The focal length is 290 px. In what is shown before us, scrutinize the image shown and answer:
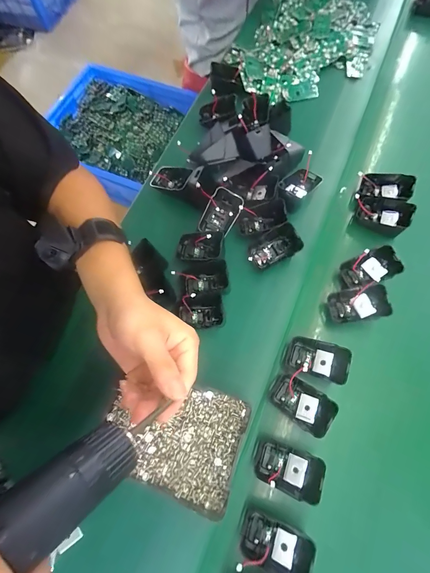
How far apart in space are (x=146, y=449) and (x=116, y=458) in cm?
17.3

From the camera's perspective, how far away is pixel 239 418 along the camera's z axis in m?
0.325

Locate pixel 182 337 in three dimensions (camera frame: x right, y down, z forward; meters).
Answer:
(-0.029, 0.047, 0.261)

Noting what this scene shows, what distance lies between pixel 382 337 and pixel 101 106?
1.056m

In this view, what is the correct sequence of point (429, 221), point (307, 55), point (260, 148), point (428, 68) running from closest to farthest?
point (260, 148) < point (307, 55) < point (429, 221) < point (428, 68)

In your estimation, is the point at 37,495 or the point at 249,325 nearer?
the point at 37,495

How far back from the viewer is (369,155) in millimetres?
467

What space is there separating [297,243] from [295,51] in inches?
16.11

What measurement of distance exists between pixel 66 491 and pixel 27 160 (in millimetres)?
302

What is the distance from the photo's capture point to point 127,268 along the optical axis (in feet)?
0.989

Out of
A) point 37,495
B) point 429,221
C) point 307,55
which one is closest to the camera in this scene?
point 37,495

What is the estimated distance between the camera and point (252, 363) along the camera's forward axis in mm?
440

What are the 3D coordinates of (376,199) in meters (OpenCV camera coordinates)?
(0.237, -0.128, 0.422)

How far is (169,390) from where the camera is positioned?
0.218m

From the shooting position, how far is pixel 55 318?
12.41 inches

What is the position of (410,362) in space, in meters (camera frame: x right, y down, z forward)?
(0.409, 0.159, 0.600)

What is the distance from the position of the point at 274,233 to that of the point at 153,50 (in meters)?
1.884

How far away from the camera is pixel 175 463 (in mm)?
309

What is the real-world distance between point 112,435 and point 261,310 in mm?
308

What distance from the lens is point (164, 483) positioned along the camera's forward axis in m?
0.299

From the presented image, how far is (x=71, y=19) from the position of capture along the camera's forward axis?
173.3cm

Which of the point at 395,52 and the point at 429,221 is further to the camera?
the point at 429,221

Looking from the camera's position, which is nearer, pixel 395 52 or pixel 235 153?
pixel 235 153
